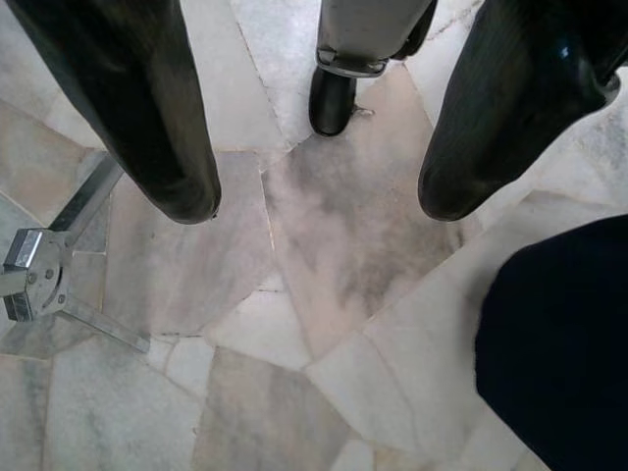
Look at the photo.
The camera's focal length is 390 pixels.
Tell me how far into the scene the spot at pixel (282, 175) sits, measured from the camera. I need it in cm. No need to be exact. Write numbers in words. Sixty-five centimetres
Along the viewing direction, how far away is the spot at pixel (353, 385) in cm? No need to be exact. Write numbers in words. Seventy-one centimetres
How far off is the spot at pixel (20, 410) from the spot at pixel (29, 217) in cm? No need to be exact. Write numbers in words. Thirty-four centimetres
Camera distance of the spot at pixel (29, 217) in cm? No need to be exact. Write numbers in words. Sixty-five centimetres
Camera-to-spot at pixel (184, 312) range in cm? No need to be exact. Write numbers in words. Sixty-eight centimetres
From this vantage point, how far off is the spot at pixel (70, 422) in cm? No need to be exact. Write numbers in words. Sixty-nine centimetres
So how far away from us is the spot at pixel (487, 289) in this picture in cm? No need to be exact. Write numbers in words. Sixty-nine centimetres
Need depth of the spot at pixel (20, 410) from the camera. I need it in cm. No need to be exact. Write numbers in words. Sixty-nine centimetres
